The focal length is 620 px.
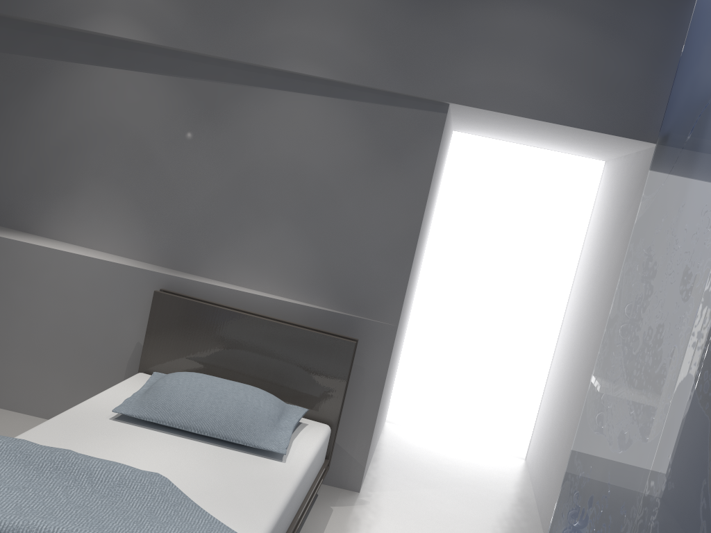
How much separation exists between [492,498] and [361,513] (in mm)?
870

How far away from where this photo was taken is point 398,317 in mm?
3048

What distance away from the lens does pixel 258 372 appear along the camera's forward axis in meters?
2.96

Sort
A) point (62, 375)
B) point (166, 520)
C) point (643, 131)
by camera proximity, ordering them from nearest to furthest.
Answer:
point (166, 520)
point (643, 131)
point (62, 375)

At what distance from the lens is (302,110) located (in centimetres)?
303

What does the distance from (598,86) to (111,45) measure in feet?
7.89

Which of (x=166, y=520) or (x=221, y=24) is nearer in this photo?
(x=166, y=520)

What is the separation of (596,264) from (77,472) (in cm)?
274

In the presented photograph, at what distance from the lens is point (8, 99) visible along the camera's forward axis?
130 inches

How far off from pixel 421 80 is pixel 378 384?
1.49 m

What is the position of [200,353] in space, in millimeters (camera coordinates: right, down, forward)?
(-756, 425, 3000)

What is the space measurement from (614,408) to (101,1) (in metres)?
3.03

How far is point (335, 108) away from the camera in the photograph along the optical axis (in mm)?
3001

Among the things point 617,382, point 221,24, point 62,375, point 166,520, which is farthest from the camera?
point 62,375

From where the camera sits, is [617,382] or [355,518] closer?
[617,382]

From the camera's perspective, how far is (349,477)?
3167 millimetres

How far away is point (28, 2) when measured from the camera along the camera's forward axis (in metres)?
3.11

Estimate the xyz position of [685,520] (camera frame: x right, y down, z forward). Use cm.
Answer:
(85, 66, 159)

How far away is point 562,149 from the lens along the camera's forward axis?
3.71 meters

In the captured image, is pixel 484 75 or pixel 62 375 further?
pixel 62 375

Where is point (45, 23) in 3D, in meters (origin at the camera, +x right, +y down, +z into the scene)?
(-1.59, -1.25, 3.16)

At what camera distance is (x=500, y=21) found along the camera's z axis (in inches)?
110

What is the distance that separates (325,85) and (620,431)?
2006 mm
